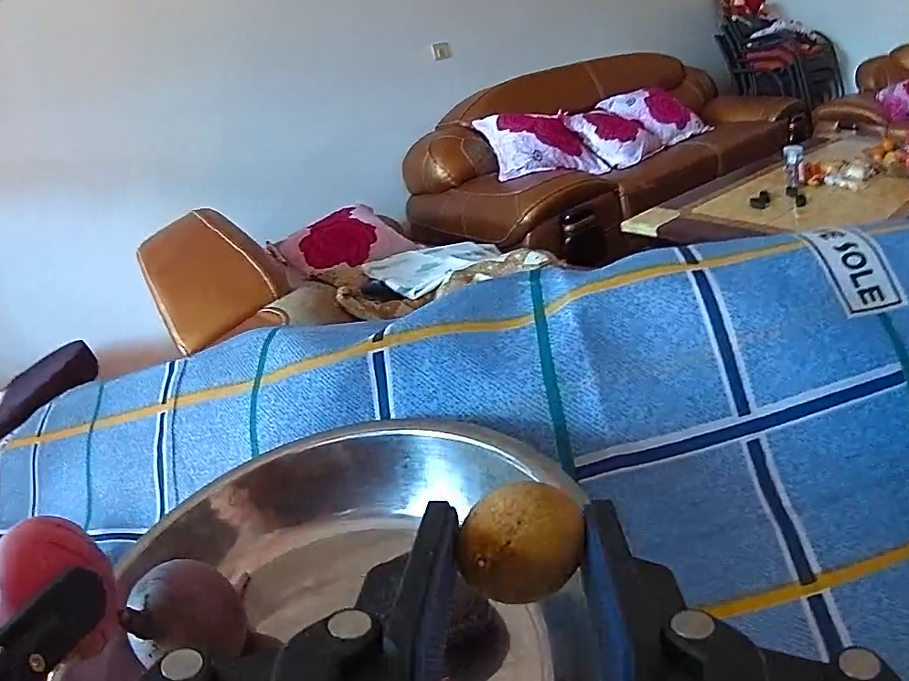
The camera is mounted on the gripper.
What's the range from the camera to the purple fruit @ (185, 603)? Approximately 0.173 meters.
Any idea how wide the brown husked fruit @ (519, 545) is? Approximately 0.024 meters.
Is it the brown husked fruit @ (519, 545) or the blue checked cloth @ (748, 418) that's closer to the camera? The brown husked fruit.
